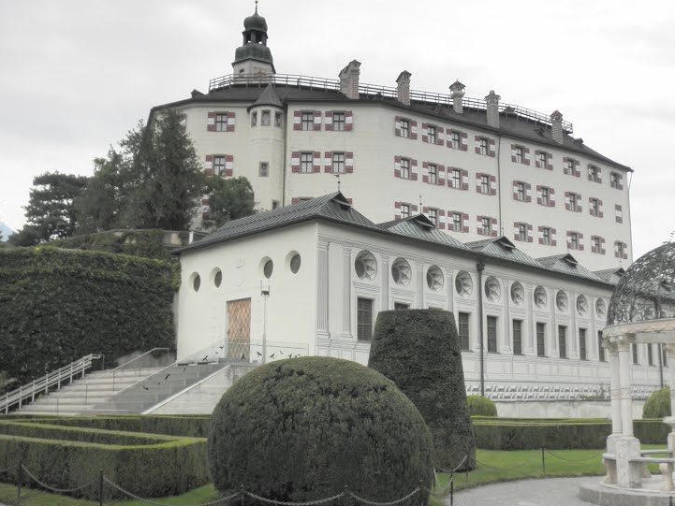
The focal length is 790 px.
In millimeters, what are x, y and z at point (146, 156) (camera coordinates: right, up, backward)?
(-10424, 5282, -44047)

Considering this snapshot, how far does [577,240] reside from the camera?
186ft

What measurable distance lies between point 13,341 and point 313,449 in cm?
2444

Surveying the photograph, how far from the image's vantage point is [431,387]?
1704 cm

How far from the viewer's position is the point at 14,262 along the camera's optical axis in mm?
33075

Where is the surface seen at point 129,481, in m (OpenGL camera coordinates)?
(-3.16, -3.48, -12.25)

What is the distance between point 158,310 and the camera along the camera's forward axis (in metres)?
35.9

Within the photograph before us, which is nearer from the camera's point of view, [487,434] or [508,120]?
[487,434]

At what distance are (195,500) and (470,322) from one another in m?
25.4

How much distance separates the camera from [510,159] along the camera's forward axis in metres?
55.0

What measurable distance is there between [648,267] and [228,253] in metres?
22.2

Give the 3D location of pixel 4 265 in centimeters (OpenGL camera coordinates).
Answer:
(-1351, -50, -3304)

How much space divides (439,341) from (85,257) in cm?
2094

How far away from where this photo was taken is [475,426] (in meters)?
22.5

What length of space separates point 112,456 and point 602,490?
27.4ft

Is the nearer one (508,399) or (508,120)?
(508,399)

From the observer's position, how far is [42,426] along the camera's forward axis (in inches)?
672

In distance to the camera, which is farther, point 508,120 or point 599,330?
point 508,120

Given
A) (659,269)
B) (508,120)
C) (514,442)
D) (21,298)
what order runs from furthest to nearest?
1. (508,120)
2. (21,298)
3. (514,442)
4. (659,269)

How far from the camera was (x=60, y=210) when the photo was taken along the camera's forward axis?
63720 mm

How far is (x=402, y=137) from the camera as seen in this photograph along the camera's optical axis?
166ft

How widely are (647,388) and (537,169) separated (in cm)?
1836

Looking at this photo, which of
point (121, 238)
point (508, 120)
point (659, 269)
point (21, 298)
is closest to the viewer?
point (659, 269)
